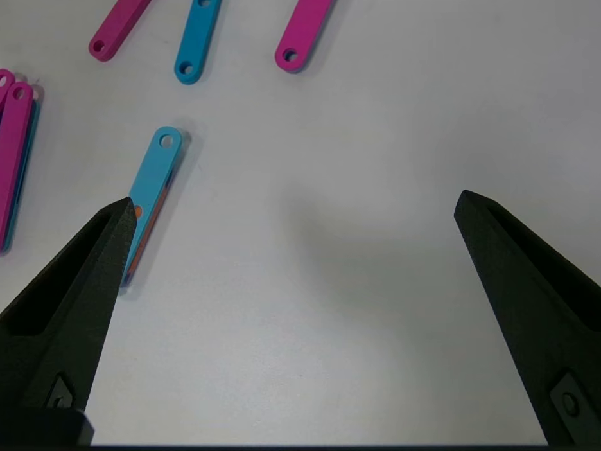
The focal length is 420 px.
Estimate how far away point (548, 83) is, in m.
0.240
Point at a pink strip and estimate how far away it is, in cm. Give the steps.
Position in the image: (287, 53)
Endpoints: (289, 20), (319, 33)
Apparent span = √((319 − 289)² + (33 − 20)²) = 33 px
True span ≈ 2.1 cm
Depth = focal length × true span / apparent span = 420 × 2.1 / 33 = 26.7 cm
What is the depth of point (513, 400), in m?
0.218
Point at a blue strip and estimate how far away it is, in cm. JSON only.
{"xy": [193, 50], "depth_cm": 28.1}
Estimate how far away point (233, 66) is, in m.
0.282
